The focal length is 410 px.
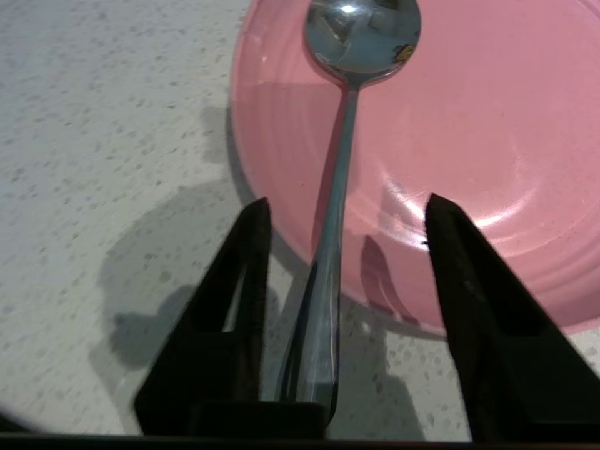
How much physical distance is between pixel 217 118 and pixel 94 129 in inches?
2.26

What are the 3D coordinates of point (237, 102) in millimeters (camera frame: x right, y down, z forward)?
(-24, -46, 155)

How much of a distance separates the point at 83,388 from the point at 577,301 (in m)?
0.192

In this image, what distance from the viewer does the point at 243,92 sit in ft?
0.521

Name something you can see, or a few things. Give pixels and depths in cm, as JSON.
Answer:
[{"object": "smooth pink plate", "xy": [533, 157], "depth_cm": 16.7}, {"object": "speckled white tabletop", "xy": [34, 157], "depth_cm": 18.8}]

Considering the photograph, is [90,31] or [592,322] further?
[90,31]

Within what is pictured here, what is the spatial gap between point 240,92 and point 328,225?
6.2cm

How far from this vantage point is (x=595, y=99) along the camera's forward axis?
0.169m

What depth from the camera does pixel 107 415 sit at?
0.161 m

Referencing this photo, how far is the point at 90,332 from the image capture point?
0.557ft

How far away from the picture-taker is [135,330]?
0.168m

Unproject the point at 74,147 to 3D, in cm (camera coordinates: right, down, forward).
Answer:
(-10.4, -3.5, 18.8)

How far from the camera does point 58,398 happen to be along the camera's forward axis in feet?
0.538

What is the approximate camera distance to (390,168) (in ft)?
0.540

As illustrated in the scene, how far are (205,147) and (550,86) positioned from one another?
151 millimetres

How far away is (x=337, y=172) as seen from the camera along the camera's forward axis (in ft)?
0.506

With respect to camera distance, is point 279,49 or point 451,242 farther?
point 279,49
